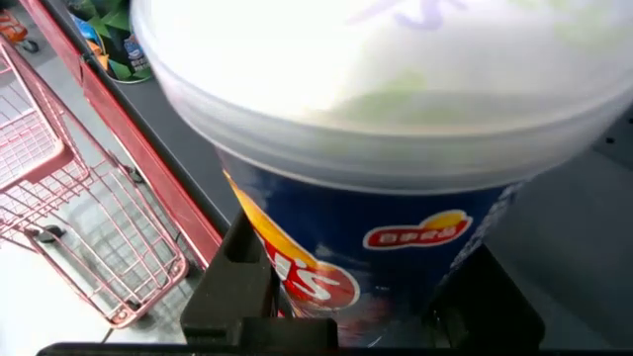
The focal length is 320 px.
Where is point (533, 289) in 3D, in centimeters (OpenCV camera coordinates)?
(14.4, 7.3, 21.6)

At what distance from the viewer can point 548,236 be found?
0.24 metres

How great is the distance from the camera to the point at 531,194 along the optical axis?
0.26m

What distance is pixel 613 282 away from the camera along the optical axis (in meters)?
0.22

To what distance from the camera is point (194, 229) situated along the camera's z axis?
26.0cm

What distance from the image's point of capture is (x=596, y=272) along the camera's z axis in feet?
0.73

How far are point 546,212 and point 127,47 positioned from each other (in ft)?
1.29

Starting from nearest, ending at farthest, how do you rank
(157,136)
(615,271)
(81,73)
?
(615,271) < (157,136) < (81,73)

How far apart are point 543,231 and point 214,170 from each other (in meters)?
0.26

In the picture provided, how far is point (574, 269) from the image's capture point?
0.734ft

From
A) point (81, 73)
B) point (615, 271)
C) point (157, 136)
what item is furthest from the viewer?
point (81, 73)

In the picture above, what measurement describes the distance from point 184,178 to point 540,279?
0.27 meters

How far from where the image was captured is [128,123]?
0.31m

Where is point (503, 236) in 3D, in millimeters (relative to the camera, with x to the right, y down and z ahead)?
(136, 42, 236)

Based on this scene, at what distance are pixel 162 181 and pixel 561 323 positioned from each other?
1.012 feet

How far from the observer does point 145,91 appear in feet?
1.05

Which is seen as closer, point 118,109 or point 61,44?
point 118,109

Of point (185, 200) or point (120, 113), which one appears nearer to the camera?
point (185, 200)

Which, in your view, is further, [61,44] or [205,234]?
[61,44]

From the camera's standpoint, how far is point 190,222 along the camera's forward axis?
26.1cm

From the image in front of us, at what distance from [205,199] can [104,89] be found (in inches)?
7.47

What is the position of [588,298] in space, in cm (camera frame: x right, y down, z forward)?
(17.9, 7.8, 21.4)

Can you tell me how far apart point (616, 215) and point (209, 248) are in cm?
31.0
